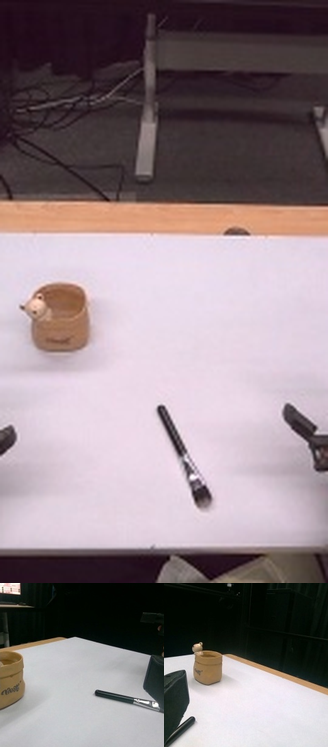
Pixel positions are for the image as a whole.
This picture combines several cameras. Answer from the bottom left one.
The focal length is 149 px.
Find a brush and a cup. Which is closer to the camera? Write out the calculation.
Brush: pixel (127, 698), depth ≈ 28.6 cm
Cup: pixel (5, 681), depth ≈ 22.9 cm
Depths: 22.9 < 28.6
Closer to the camera: cup
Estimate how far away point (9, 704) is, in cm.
24.7
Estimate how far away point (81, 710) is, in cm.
25.7
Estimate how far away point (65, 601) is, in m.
1.290
